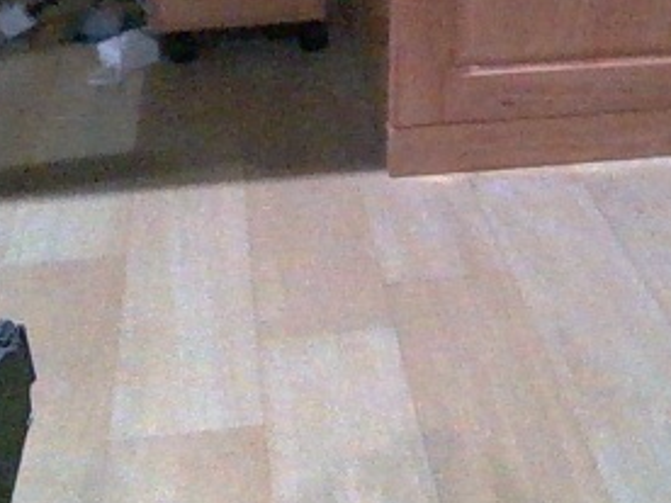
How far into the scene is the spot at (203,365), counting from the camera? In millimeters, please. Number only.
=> 884
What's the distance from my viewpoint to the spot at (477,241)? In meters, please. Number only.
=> 1.007
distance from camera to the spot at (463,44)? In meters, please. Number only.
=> 1.043
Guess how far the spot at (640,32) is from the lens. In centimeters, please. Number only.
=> 105.5
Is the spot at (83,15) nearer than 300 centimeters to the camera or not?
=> yes
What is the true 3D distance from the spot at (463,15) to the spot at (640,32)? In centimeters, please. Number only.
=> 20.7
